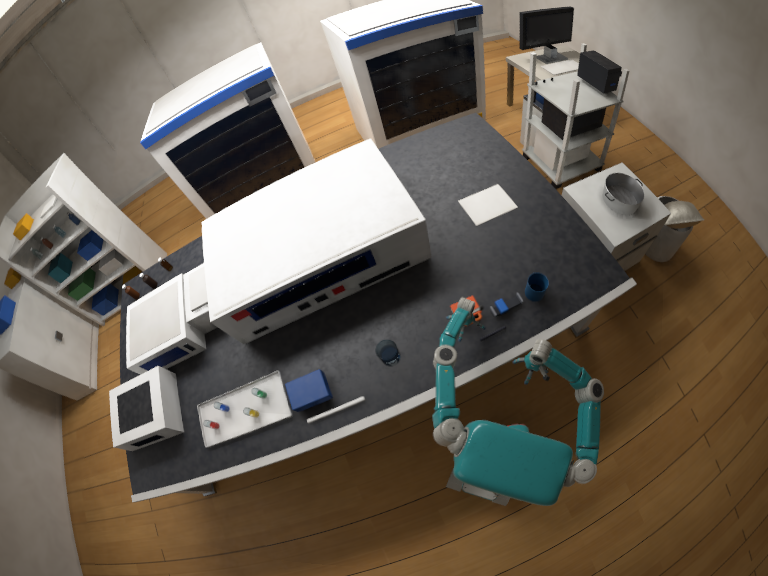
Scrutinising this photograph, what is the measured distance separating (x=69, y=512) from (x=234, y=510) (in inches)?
107.84

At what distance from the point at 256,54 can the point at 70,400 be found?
15.527ft

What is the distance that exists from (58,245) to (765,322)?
23.757 feet

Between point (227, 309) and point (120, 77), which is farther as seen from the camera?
point (120, 77)

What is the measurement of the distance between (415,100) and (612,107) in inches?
112.69

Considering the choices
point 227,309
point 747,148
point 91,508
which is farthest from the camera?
point 91,508

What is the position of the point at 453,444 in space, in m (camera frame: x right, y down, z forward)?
(0.254, 0.572, 1.197)

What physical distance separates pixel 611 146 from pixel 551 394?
2998mm

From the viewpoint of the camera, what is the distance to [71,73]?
290.3 centimetres

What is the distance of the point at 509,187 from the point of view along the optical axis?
7.359 feet

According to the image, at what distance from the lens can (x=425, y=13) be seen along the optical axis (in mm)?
2478

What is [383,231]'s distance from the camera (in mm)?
1811

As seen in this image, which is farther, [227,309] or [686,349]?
[686,349]

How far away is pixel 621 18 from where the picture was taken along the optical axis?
272.9 cm

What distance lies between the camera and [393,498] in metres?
2.228

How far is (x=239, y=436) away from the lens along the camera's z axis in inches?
70.67

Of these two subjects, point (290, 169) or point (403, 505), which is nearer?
point (403, 505)

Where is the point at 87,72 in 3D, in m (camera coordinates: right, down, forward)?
(-4.119, -2.994, 3.045)

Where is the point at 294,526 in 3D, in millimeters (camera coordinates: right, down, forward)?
(-683, 1820, 2229)

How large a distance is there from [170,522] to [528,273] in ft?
11.811

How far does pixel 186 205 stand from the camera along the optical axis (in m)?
4.317

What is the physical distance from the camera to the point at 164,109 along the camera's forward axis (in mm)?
2654

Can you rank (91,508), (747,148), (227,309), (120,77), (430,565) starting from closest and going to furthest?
(227,309) < (430,565) < (747,148) < (91,508) < (120,77)
